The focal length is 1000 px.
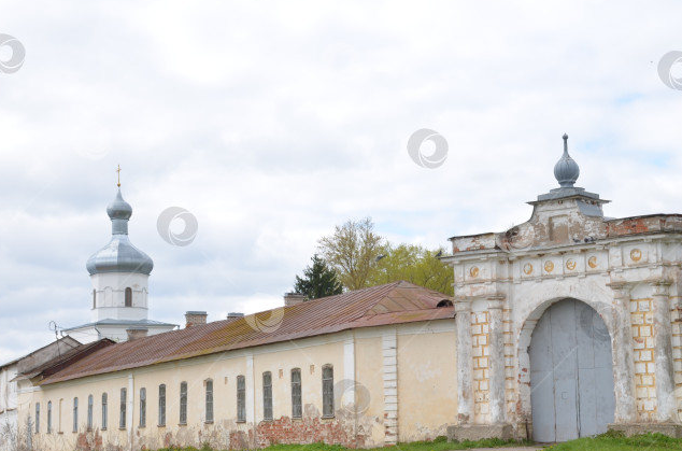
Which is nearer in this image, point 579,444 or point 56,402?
point 579,444

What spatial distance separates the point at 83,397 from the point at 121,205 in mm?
27471

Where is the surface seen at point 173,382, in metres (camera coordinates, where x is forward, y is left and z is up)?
(34.27, 5.78, -5.43)

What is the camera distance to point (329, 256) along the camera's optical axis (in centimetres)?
5104

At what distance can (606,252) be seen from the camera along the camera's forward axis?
2110cm

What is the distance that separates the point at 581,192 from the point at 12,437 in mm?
16786

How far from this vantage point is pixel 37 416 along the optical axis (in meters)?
47.2

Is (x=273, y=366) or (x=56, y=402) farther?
(x=56, y=402)

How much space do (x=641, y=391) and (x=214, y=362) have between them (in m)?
15.6

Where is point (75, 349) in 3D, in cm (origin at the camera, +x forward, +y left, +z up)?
(4945, 1323, -617)

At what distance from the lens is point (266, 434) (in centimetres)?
2865

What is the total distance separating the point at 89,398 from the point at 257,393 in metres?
14.2

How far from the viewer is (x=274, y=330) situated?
99.1 feet

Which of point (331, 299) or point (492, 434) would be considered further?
point (331, 299)

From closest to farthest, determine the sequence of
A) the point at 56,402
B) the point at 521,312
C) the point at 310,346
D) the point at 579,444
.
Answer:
the point at 579,444 < the point at 521,312 < the point at 310,346 < the point at 56,402

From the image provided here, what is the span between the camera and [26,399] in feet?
160

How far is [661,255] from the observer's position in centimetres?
2019

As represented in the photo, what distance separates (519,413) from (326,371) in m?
6.24

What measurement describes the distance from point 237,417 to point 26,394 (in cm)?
2220

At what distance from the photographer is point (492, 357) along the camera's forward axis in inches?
882

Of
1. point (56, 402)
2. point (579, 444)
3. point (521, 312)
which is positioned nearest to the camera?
point (579, 444)

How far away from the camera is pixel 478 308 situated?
74.8ft

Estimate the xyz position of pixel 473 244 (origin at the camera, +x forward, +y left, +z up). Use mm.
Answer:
(22907, -3043, -446)
